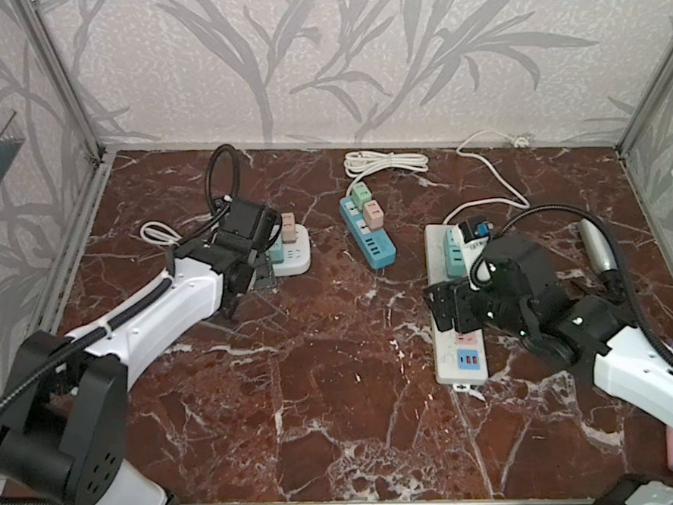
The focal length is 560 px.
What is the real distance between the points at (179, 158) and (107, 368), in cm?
83.7
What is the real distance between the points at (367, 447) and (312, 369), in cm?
15.1
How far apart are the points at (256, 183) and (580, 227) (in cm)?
66.2
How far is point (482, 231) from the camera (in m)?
0.722
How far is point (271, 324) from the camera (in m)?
0.978
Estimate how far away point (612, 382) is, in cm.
54.6
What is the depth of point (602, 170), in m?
1.213
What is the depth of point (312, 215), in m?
1.132
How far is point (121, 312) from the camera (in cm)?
53.0
